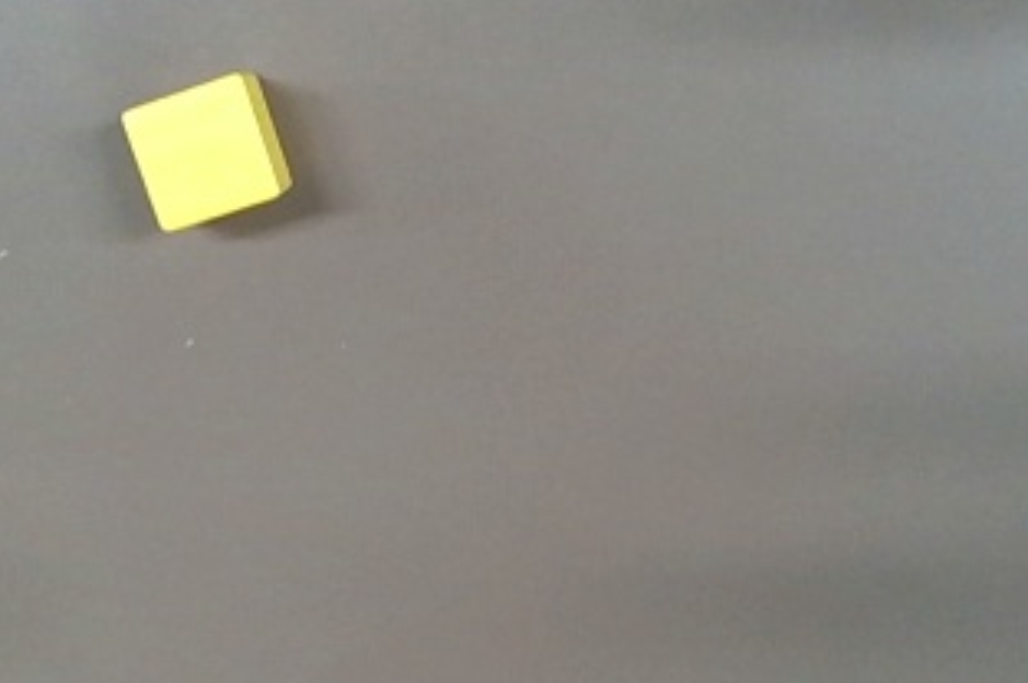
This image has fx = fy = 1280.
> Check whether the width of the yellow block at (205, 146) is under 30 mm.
no
